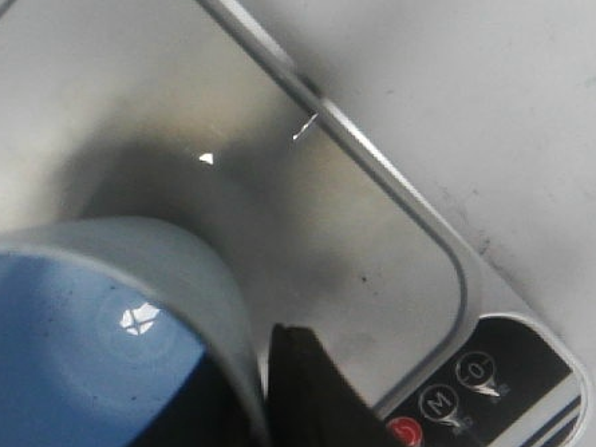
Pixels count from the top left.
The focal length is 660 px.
Query: What's the depth of the spot at pixel (222,43) in this frame? Reply in plain English.
Result: About 15.7 centimeters.
Query: Which is farther out, the spot at pixel (126,238) or the spot at pixel (383,345)? Reply in plain English.
Result: It would be the spot at pixel (383,345).
Query: Between the spot at pixel (126,238) and the spot at pixel (279,178), how far is it? Reply in plain English.
Result: About 4.1 centimeters apart.
Query: Can you tell how far the spot at pixel (279,178) is from the camera? Reply in plain English.
Result: Roughly 16.3 centimeters from the viewpoint.
Query: hey which is further back, the spot at pixel (561,340) or the spot at pixel (6,62)
Reply in plain English.
Result: the spot at pixel (561,340)
